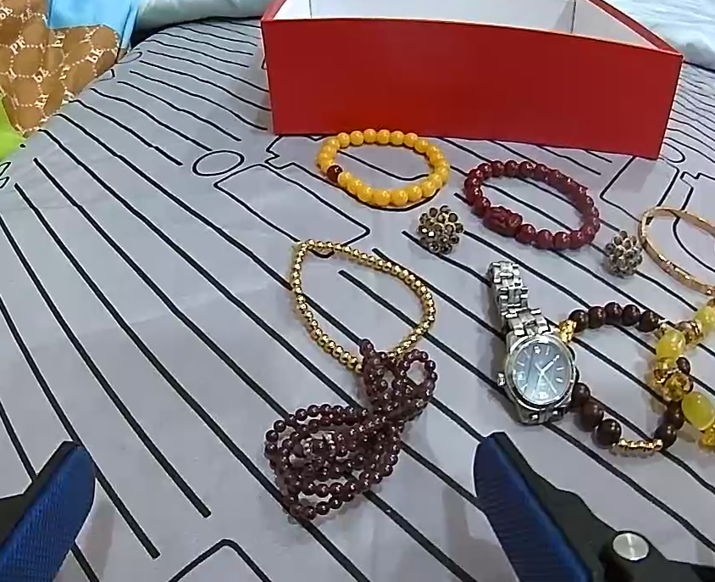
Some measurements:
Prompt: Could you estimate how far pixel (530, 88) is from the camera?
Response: 244 millimeters.

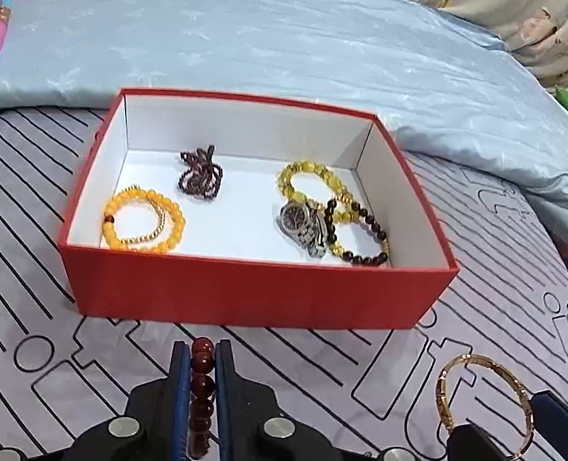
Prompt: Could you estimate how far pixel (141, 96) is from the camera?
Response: 297 millimeters.

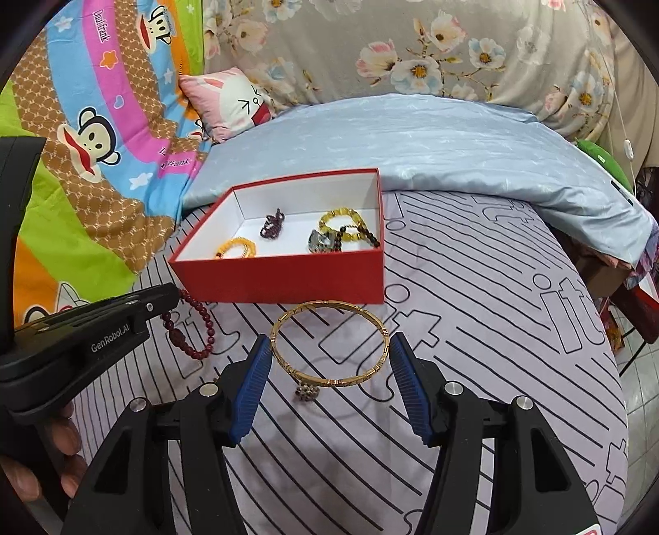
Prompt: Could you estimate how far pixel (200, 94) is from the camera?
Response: 673 millimeters.

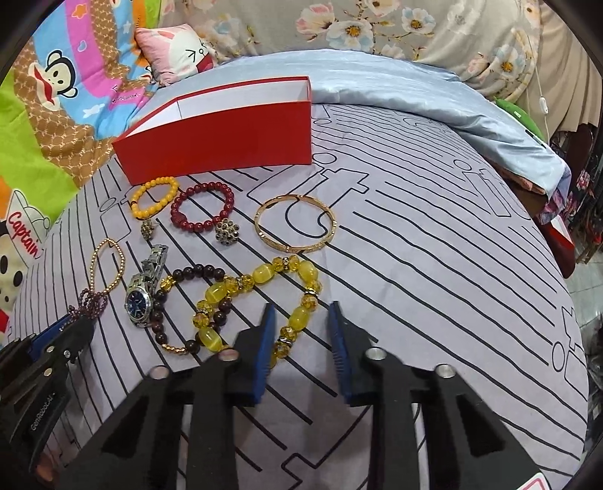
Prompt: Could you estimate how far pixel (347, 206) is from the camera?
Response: 181 millimeters.

